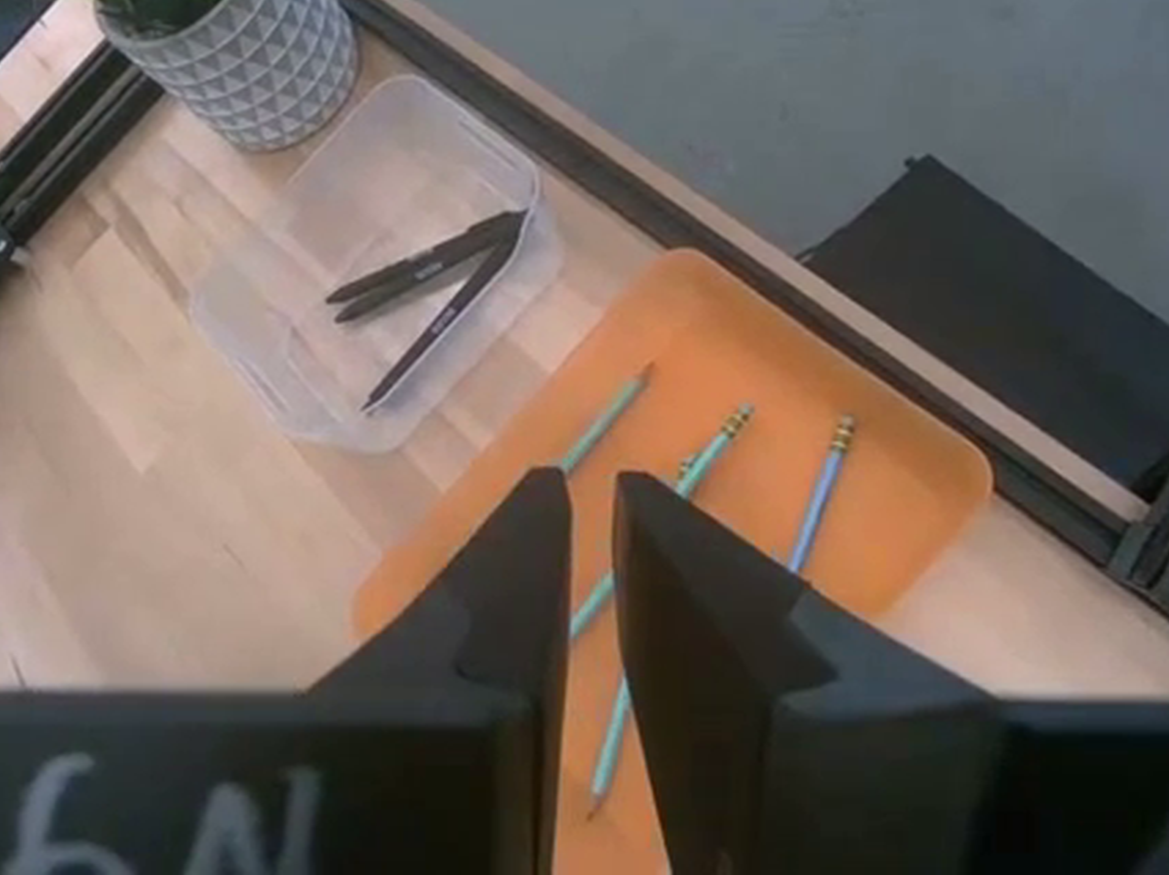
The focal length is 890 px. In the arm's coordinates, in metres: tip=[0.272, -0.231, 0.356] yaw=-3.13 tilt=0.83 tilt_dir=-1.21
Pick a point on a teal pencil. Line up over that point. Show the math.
Teal pencil: pixel (706, 459)
Going straight down, the gripper lands at: (797, 694)
Offset right in the picture ~ -0.031 m
Offset up in the picture ~ 0.114 m
Picture right, in the arm's axes = (cos(yaw), sin(yaw)) = (cos(-3.13), sin(-3.13)) = (-1.000, -0.012)
Picture up, in the arm's axes = (-sin(yaw), cos(yaw)) = (0.012, -1.000)
Move = offset right * picture right + offset up * picture up = -0.031 * (-1.000, -0.012) + 0.114 * (0.012, -1.000) = (0.032, -0.114) m
Goal = tip + move = (0.272, -0.231) + (0.032, -0.114) = (0.304, -0.345) m
Length of the move = sqrt(0.032**2 + (-0.114)**2) = 0.118 m
Lined up to begin with (within 0.02 m)? 0.118 >= 0.02, so no
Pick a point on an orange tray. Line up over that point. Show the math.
Orange tray: pixel (687, 325)
Going straight down, the gripper lands at: (797, 694)
Offset right in the picture ~ -0.034 m
Offset up in the picture ~ 0.189 m
Picture right, in the arm's axes = (cos(yaw), sin(yaw)) = (cos(-3.13), sin(-3.13)) = (-1.000, -0.012)
Picture up, in the arm's axes = (-sin(yaw), cos(yaw)) = (0.012, -1.000)
Move = offset right * picture right + offset up * picture up = -0.034 * (-1.000, -0.012) + 0.189 * (0.012, -1.000) = (0.036, -0.189) m
Goal = tip + move = (0.272, -0.231) + (0.036, -0.189) = (0.308, -0.420) m
Length of the move = sqrt(0.036**2 + (-0.189)**2) = 0.192 m
Lined up to begin with (within 0.02 m)? 0.192 >= 0.02, so no
